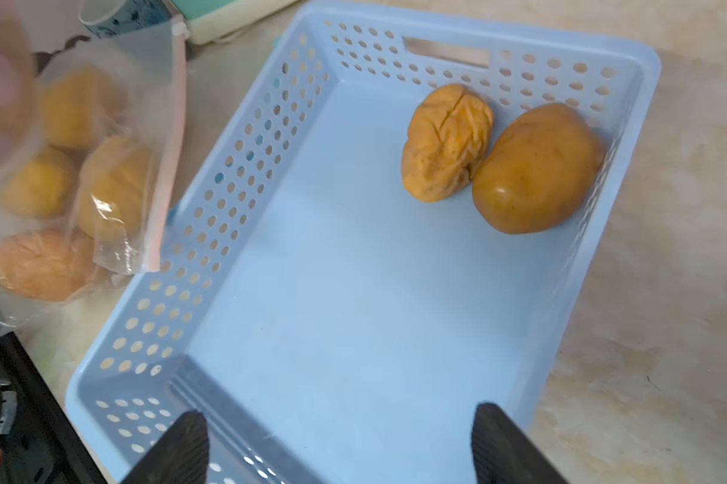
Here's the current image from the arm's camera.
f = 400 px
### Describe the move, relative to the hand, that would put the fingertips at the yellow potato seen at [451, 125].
3.0in to the right, 0.3in up, 8.3in forward

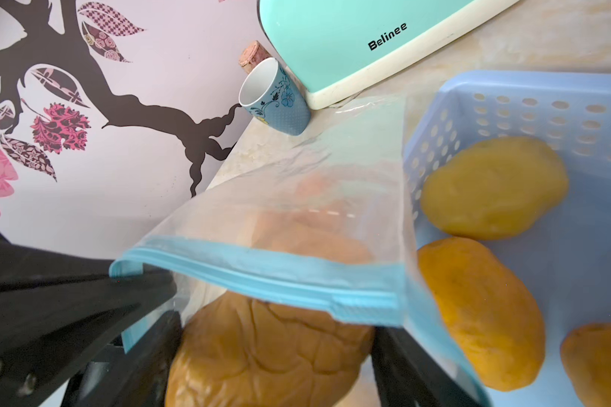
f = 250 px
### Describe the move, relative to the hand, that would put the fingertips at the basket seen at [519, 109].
6.9in to the right, 1.9in up, 4.8in forward

